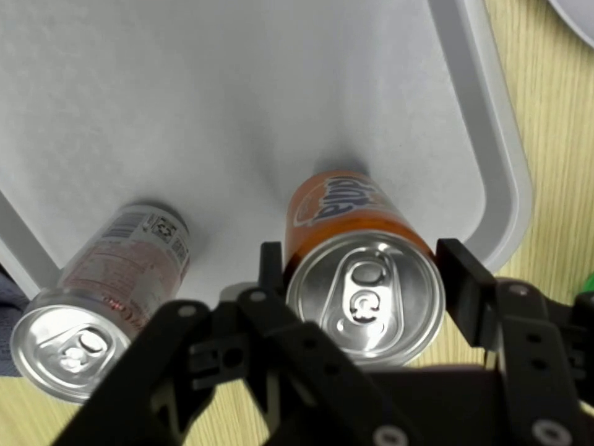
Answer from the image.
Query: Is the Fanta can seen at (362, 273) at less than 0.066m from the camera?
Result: No.
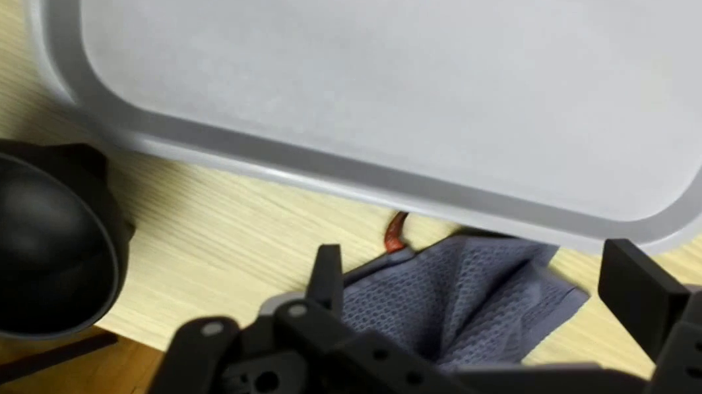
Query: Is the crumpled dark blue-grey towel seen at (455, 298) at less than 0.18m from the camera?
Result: No.
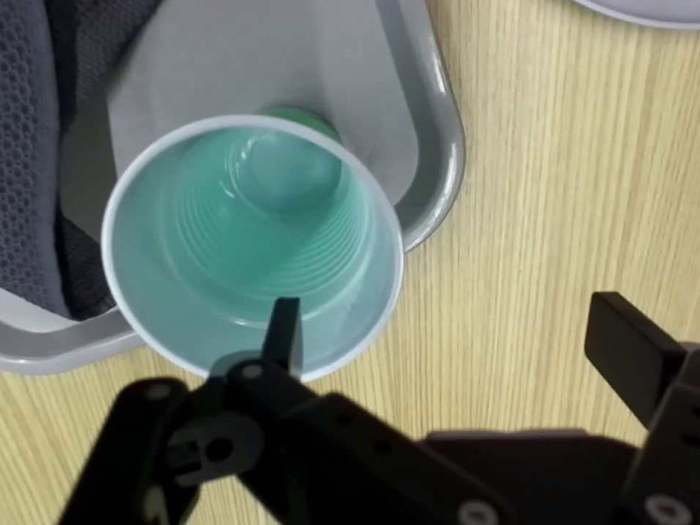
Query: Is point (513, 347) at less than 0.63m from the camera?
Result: Yes.
